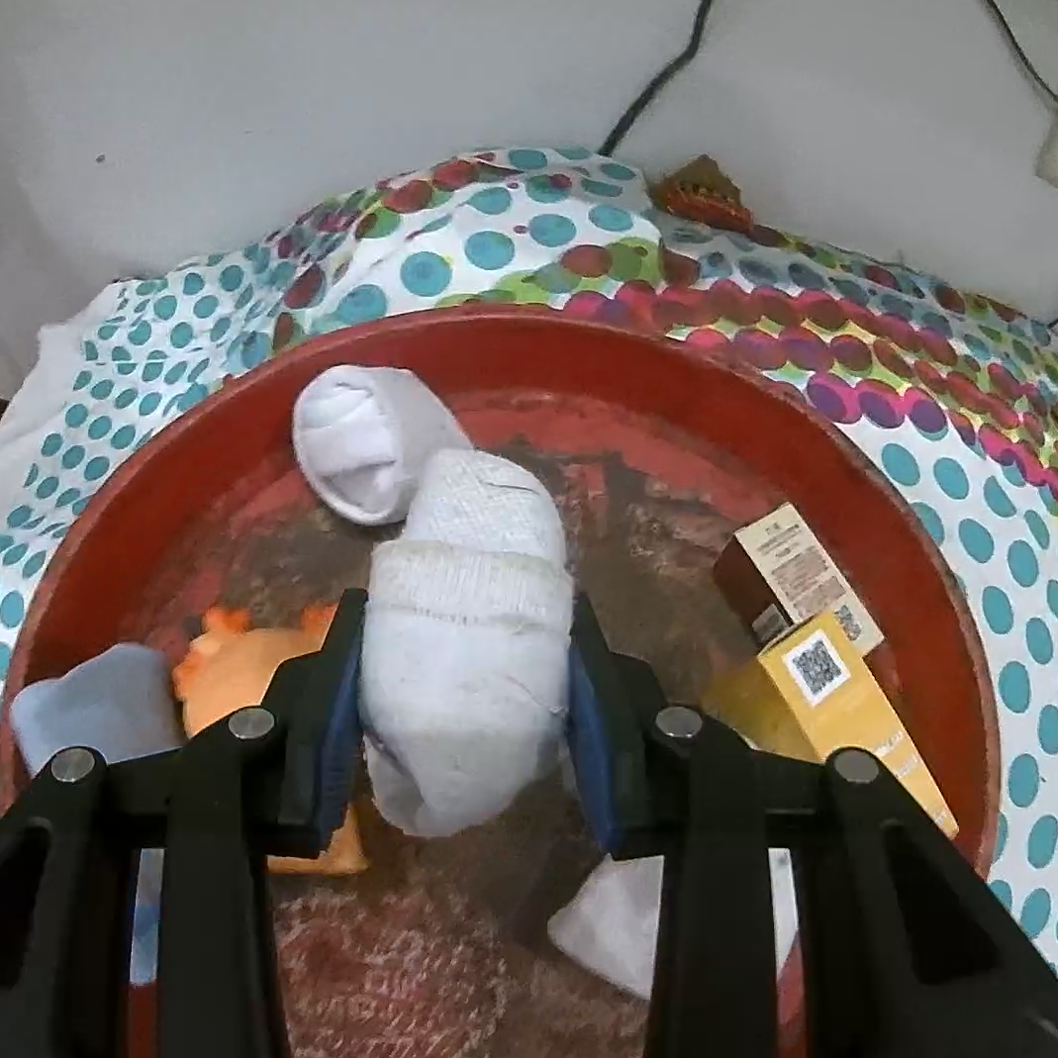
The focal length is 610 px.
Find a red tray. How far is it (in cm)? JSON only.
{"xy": [657, 447], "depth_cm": 24.6}
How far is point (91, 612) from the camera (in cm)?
18.0
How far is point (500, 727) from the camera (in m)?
0.091
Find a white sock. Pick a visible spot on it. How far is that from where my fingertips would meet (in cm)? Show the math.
Where the fingertips would meet: at (464, 611), depth ≈ 13.1 cm
White sock: at (470, 600), depth ≈ 10.1 cm
Ahead = object depth − fingertip depth = 10.1 − 13.1 = -3.0 cm
Right of the fingertips ≈ 0.1 cm
Down from the fingertips ≈ -1.0 cm
Straight-line distance = √(ahead² + right² + down²) = √((-3.0)² + 0.1² + (-1.0)²) = 3.2 cm
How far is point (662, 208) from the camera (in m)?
0.353
